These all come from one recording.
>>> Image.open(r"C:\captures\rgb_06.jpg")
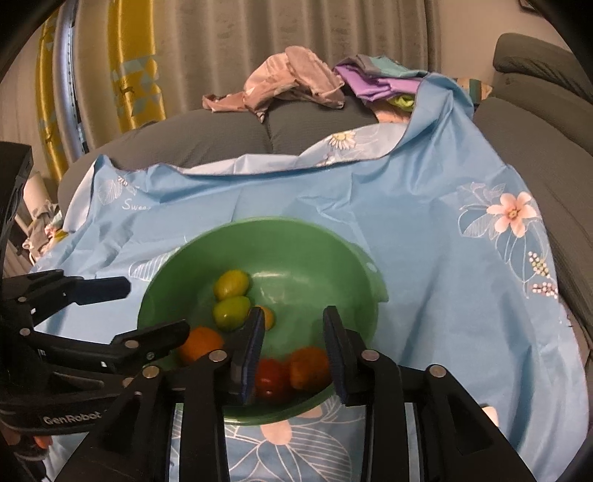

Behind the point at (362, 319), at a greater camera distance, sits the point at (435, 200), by 23 centimetres.
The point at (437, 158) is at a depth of 42 centimetres.
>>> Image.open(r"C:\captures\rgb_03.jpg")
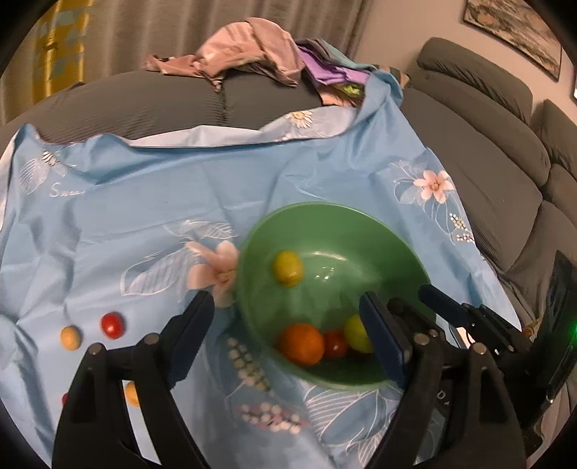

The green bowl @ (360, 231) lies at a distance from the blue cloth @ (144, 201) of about 34 centimetres.
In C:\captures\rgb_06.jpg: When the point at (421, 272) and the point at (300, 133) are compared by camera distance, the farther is the point at (300, 133).
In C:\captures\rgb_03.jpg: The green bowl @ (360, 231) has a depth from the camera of 27 centimetres.
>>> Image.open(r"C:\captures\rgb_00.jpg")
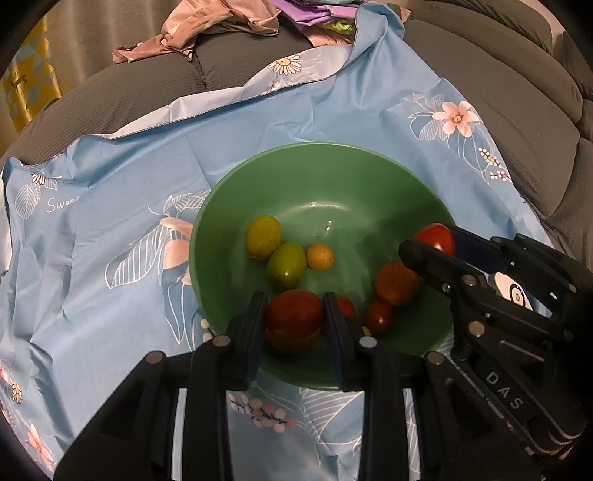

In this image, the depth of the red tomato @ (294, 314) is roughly 10 centimetres.
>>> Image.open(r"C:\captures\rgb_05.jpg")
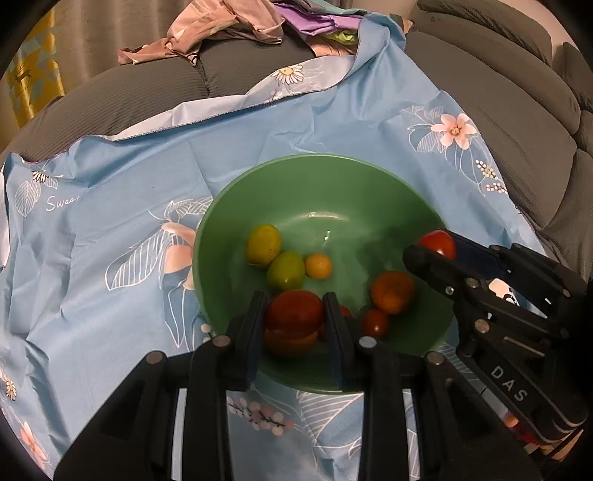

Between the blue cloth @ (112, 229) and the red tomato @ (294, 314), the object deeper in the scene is the blue cloth.
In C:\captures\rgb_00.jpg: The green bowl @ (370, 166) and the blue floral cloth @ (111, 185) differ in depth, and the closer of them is the green bowl.
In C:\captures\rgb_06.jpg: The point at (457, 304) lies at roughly 24 centimetres from the camera.
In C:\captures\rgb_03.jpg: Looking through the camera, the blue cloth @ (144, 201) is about 30 centimetres away.
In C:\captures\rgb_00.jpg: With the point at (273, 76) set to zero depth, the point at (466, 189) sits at -5 centimetres.
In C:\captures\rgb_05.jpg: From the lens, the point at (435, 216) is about 18 centimetres away.
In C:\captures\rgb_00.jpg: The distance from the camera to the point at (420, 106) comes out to 41 centimetres.
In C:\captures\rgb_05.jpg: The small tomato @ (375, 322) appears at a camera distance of 18 centimetres.
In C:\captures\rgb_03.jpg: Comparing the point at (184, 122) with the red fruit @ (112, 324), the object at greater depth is the point at (184, 122).
